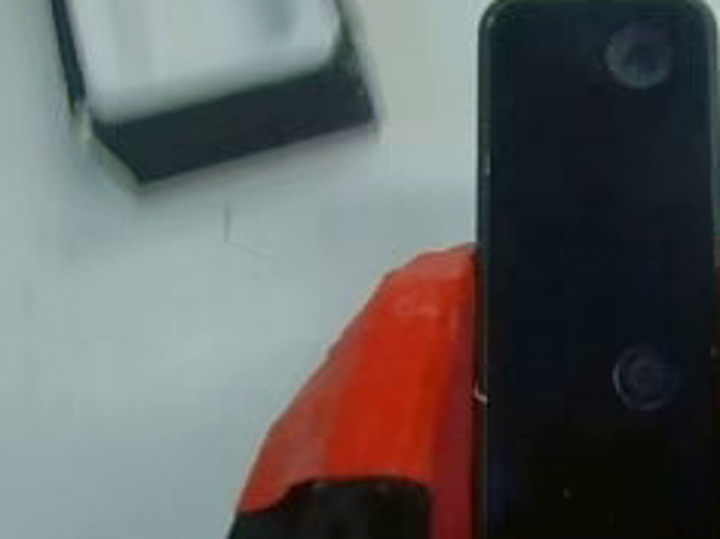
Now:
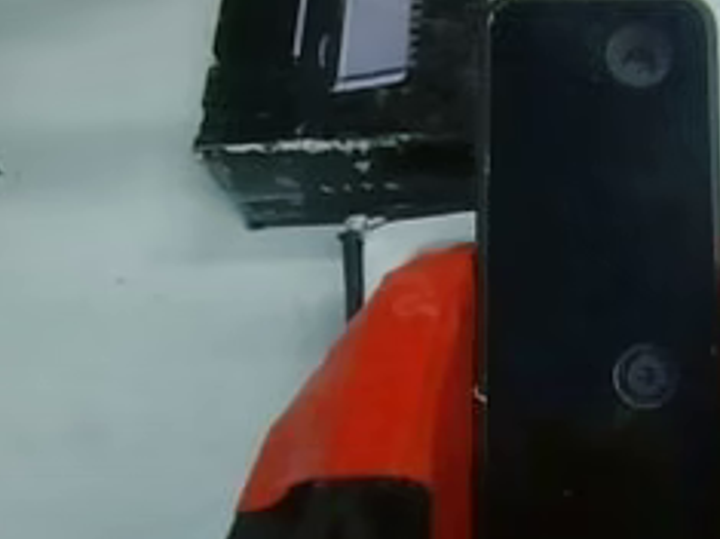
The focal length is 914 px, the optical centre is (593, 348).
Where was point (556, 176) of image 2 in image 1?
moved
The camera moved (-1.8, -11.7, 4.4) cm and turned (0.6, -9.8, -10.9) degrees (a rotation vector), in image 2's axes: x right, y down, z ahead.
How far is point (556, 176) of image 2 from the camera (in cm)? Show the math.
In image 1: it moved, so can't triangulate
Depth by eye: about 11.1 cm
